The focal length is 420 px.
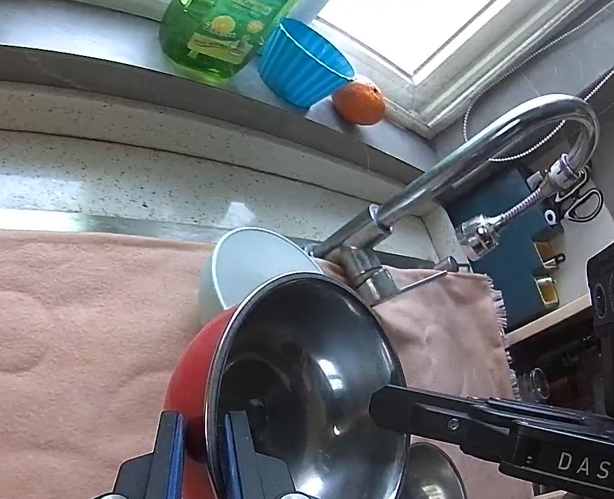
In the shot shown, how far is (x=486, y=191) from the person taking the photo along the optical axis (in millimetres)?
721

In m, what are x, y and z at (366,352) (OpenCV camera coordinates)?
(0.028, 0.045, 0.185)

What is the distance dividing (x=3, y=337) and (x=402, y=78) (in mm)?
704

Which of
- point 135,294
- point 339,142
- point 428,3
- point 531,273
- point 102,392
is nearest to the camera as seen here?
point 102,392

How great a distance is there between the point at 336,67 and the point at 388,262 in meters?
0.27

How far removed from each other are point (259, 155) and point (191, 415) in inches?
15.78

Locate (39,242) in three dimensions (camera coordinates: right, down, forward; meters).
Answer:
(-0.176, -0.010, 0.240)

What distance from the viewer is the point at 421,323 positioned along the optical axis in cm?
50.4

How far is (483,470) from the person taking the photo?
0.47 meters

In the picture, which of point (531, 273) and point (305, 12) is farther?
point (531, 273)

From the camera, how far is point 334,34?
574 mm

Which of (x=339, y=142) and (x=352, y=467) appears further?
(x=339, y=142)

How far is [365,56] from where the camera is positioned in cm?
62.5

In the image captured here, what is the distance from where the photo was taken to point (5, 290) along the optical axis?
8.19 inches

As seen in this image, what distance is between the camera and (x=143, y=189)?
37.0cm

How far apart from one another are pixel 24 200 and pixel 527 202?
0.54 metres

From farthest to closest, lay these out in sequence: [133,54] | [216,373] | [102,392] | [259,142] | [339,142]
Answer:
[339,142] → [259,142] → [133,54] → [102,392] → [216,373]

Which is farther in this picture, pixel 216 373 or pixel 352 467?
pixel 352 467

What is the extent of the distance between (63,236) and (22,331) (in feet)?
0.26

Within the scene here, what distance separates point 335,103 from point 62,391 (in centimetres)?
46.9

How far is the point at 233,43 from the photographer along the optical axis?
36.3 centimetres

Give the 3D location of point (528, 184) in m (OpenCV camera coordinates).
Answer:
(0.399, -0.126, 0.667)

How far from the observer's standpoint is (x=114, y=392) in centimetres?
22.4
